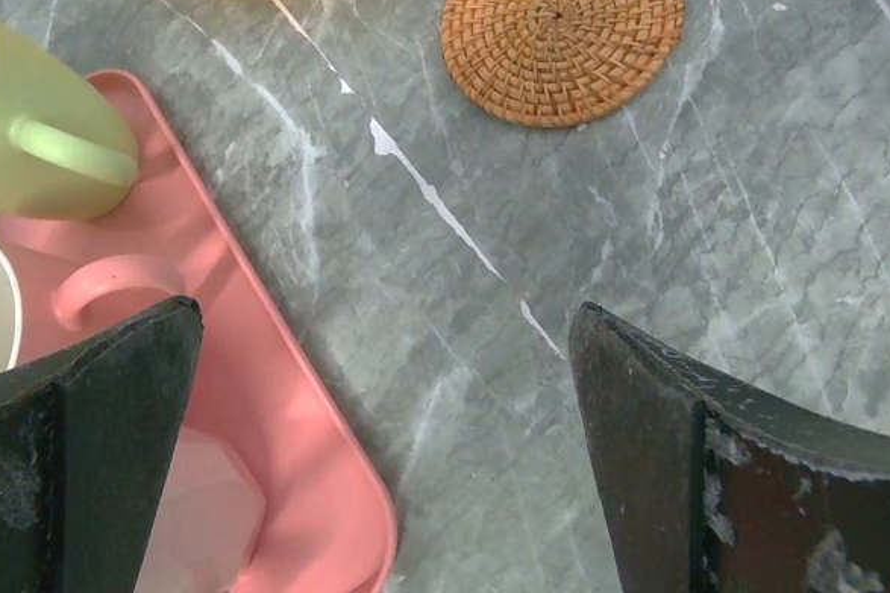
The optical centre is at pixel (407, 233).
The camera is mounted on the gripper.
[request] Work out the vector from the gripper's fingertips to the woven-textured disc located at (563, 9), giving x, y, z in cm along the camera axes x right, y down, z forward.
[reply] 7.6, -11.8, 14.4
